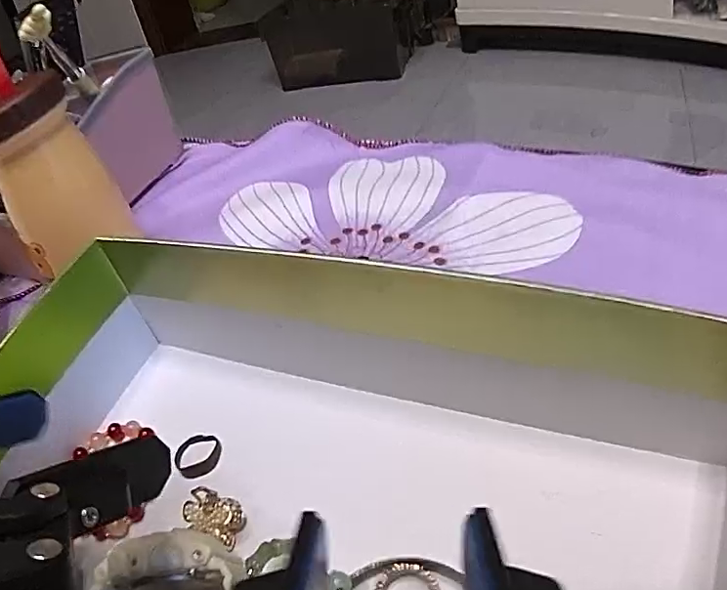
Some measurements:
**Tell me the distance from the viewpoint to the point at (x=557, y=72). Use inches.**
That's 59.4 inches.

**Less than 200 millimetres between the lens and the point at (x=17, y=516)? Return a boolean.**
True

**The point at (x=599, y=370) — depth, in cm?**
The point at (x=599, y=370) sits about 18.3 centimetres away.

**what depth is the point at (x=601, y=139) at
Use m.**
Maybe 1.237 metres.

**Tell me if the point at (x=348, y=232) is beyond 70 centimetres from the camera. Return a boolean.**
False

